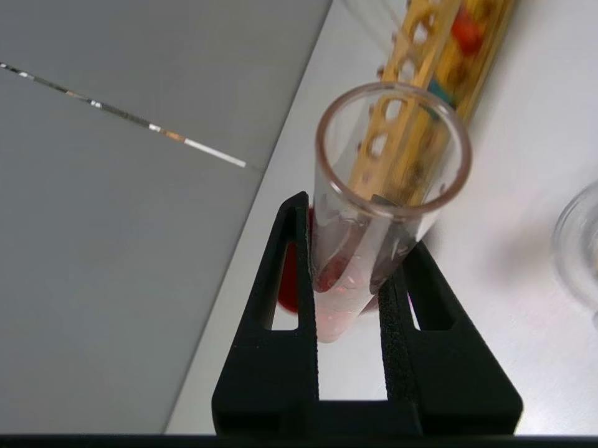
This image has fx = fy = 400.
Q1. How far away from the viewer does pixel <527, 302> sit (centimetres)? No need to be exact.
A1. 28 cm

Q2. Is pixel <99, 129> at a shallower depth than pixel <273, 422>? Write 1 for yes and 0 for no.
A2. 0

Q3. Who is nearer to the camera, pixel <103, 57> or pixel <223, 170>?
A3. Pixel <103, 57>

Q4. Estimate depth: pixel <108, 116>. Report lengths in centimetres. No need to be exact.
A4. 36 cm

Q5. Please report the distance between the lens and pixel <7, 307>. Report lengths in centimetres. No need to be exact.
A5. 35 cm

